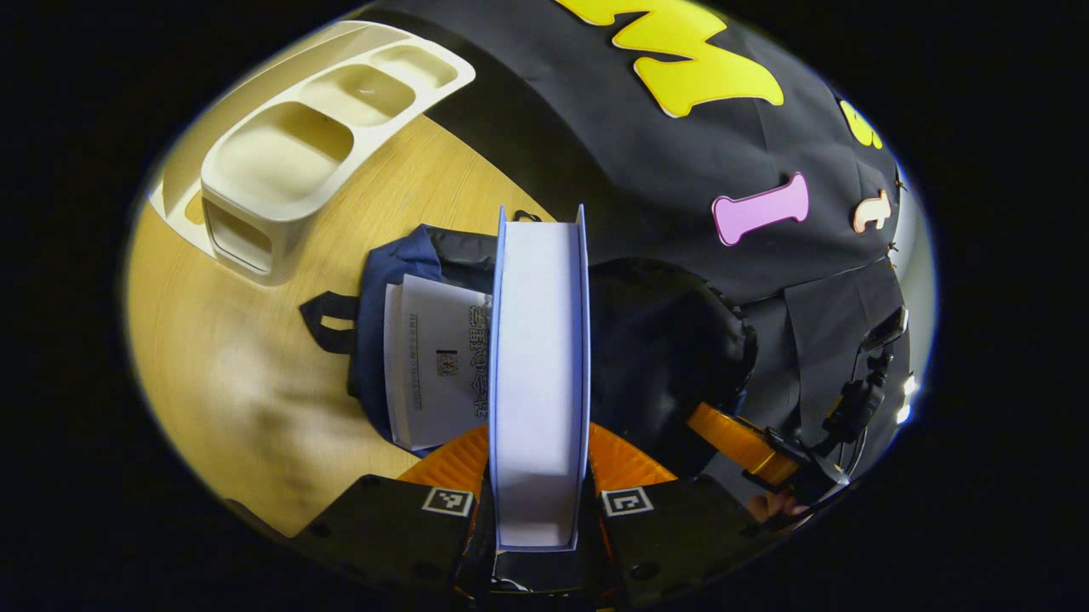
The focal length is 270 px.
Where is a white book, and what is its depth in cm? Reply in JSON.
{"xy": [538, 423], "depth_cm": 10.4}
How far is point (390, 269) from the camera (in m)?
0.233
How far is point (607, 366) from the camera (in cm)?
19.4
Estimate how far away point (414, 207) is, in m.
0.298
